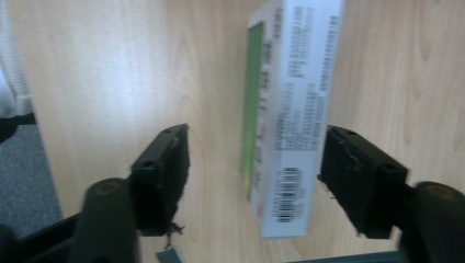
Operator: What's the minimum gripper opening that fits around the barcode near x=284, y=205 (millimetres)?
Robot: I'd estimate 12 mm.
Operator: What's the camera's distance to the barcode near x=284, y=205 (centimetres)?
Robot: Roughly 14.0 cm.
